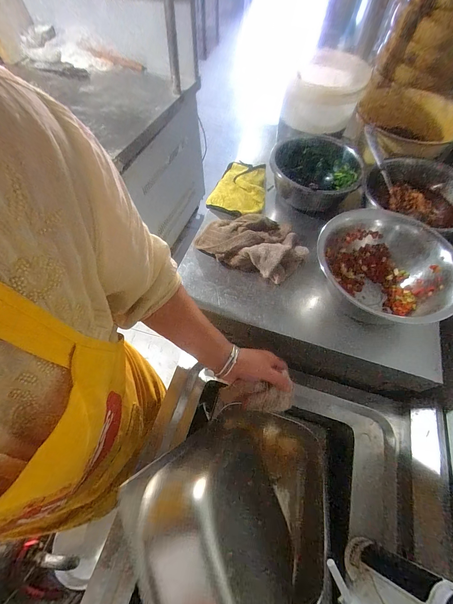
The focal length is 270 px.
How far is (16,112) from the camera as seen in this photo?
6.53 inches

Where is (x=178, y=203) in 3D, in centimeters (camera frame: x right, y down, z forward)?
(-30.0, -61.6, 169.5)

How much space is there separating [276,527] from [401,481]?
0.253 m

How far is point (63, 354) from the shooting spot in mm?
232

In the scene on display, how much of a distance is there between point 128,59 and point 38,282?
149.9cm

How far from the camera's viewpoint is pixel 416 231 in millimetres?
492

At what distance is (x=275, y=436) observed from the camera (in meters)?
0.624

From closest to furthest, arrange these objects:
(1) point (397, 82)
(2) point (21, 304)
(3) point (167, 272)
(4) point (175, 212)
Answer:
(2) point (21, 304)
(3) point (167, 272)
(1) point (397, 82)
(4) point (175, 212)

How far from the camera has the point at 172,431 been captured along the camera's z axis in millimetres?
579

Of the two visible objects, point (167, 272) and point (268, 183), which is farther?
point (268, 183)

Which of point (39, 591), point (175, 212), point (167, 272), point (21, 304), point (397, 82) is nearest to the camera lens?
point (21, 304)

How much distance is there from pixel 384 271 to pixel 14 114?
574mm

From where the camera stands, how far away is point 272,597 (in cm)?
46.3

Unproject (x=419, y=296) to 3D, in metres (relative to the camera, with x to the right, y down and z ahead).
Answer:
(0.346, -0.010, 0.487)

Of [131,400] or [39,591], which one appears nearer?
[131,400]

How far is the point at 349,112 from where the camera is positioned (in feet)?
2.008

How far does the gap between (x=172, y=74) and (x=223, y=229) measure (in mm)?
1102

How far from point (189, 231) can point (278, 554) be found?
172.0cm

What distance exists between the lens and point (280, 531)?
1.740ft

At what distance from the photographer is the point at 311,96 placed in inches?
23.13

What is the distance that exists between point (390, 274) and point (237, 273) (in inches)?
11.65

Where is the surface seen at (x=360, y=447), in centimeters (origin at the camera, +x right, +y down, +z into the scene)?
(25.8, 27.9, 52.2)
